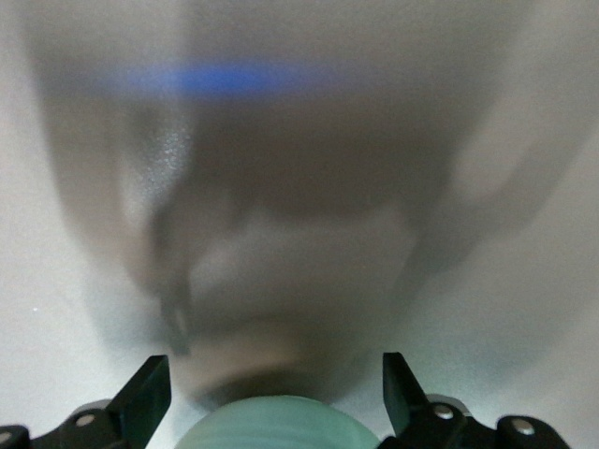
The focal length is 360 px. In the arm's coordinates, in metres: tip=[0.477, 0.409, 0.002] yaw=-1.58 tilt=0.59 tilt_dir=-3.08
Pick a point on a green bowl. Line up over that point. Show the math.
Green bowl: at (272, 429)
Going straight down, the gripper lands at: (278, 357)
Error right in the image ≈ -0.003 m
Error up in the image ≈ -0.004 m
Image right, in the arm's axes = (cos(yaw), sin(yaw)) = (cos(-1.58), sin(-1.58)) = (-0.009, -1.000)
Image up, in the arm's axes = (-sin(yaw), cos(yaw)) = (1.000, -0.009)
Move = error right · image right + error up · image up = -0.003 · (-0.009, -1.000) + (-0.004) · (1.000, -0.009) = (-0.004, 0.003) m
New position = tip + move = (0.477, 0.409) + (-0.004, 0.003) = (0.473, 0.412) m
Distance to move = √((-0.004)² + 0.003²) = 0.005 m
Lined up already (within 0.02 m)? 0.005 < 0.02, so yes
